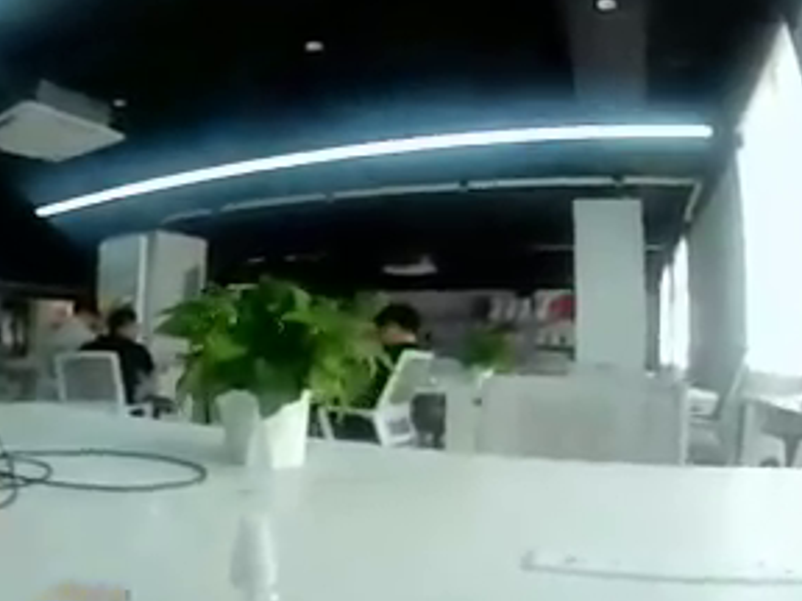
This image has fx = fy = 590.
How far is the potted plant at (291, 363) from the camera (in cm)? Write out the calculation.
Physical span ≈ 30.6 cm
Endpoints: (196, 398), (374, 333)
Apparent span = √((374 − 196)² + (398 − 333)²) = 189 px
Distance = focal length × physical span / apparent span = 590 × 30.6 / 189 = 95.5 cm
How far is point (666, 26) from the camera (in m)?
2.370
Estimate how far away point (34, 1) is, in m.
2.346
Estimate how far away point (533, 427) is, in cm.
124.1
